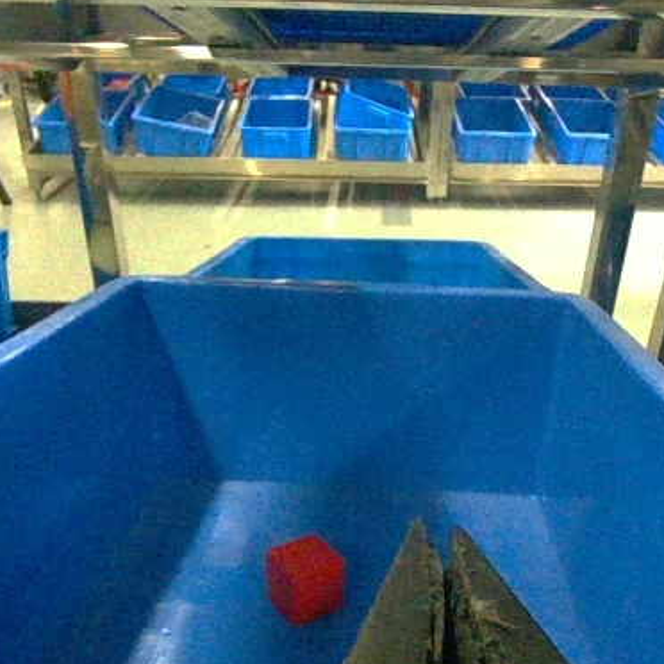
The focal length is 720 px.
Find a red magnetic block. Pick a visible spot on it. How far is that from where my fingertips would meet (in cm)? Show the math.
Where the fingertips would meet: pixel (435, 552), depth ≈ 10.1 cm
Red magnetic block: pixel (304, 568), depth ≈ 42.7 cm
Ahead = object depth − fingertip depth = 42.7 − 10.1 = 32.6 cm
Right of the fingertips ≈ -4.9 cm
Down from the fingertips ≈ 8.3 cm
Total distance = √(ahead² + right² + down²) = √(32.6² + (-4.9)² + 8.3²) = 34.0 cm
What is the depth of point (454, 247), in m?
0.94
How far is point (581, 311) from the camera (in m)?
0.49
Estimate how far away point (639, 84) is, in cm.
79.8
